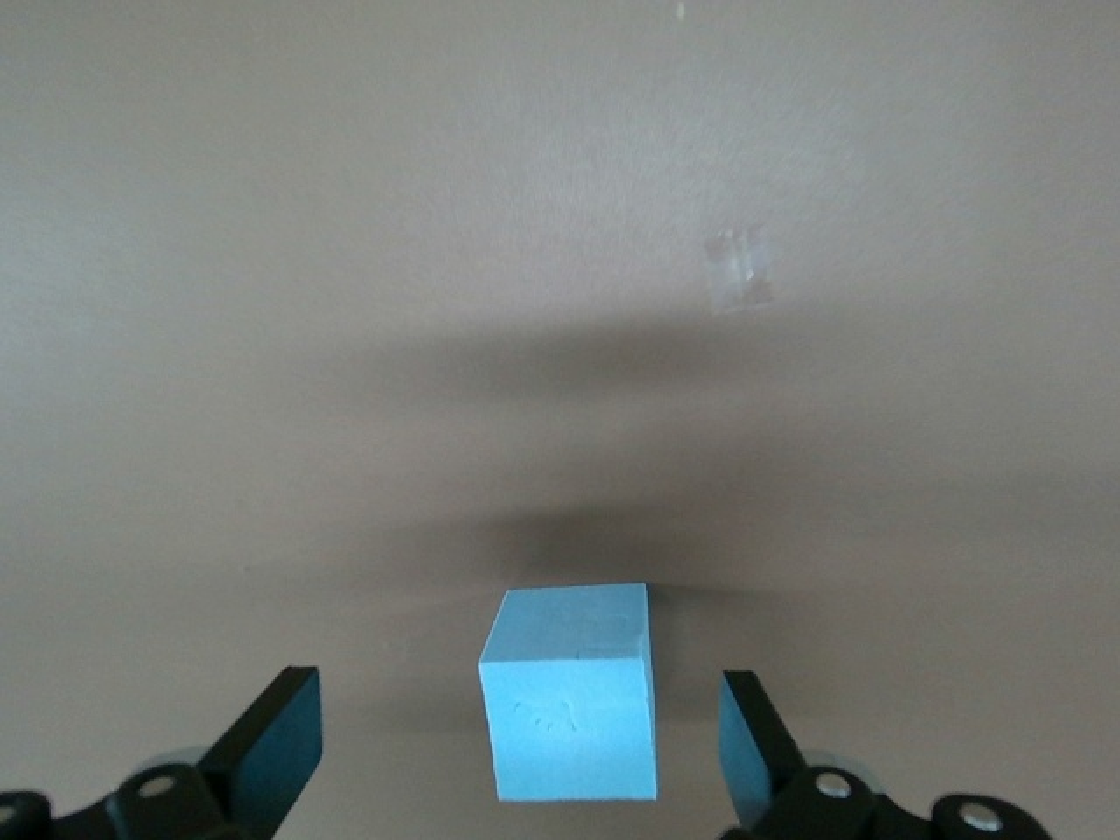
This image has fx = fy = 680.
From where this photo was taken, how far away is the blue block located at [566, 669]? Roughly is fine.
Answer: 243 mm.
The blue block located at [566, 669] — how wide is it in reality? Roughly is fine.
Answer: 61 mm.
